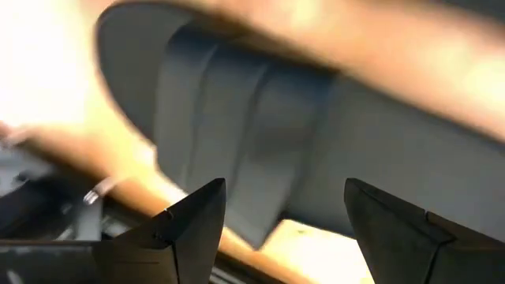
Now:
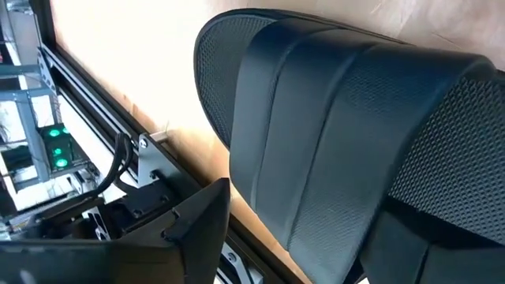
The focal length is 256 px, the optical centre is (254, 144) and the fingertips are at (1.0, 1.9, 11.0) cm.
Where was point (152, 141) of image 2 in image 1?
[12, 145]
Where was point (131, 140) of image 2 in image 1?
out of view
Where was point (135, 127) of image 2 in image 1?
out of view
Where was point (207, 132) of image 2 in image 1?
[74, 126]
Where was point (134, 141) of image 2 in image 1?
out of view
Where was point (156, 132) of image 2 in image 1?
[12, 135]
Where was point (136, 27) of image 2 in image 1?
out of view
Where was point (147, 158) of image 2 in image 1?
[6, 163]
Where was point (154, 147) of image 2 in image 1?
[14, 151]
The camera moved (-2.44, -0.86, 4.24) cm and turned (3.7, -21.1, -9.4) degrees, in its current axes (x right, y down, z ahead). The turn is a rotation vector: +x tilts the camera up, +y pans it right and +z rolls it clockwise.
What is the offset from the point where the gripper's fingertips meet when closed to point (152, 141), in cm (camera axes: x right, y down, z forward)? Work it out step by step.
In image 1: (12, 145)
Lens distortion: small
With the camera's turn undone = (12, 145) rotated by (-3.7, 21.1, 9.4) degrees = (150, 135)
Shift in y = 135 - 141 = -6 px, too small to triangulate
Depth ≈ 27.4 cm
Right of the camera = (x - centre x) × depth / focal length = (152 - 254) × 27.4 / 256 = -10.9 cm
Down from the camera = (y - centre y) × depth / focal length = (141 - 144) × 27.4 / 256 = -0.3 cm
From the fingertips = (right, down, depth) - fingertips = (-10.9, -0.3, 27.4) - (1.0, 1.9, 11.0) = (-11.9, -2.2, 16.4) cm
If I closed now, would that point be between the fingertips? no
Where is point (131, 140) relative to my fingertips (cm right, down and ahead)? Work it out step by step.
In image 1: out of view, so can't triangulate
Depth ≈ 30.6 cm
Right of the camera ≈ -14.9 cm
Down from the camera ≈ -0.5 cm
From the fingertips = (right, down, depth) - fingertips = (-14.9, -0.5, 30.6) - (1.0, 1.9, 11.0) = (-15.9, -2.4, 19.6) cm
If I closed now, would that point be between the fingertips? no
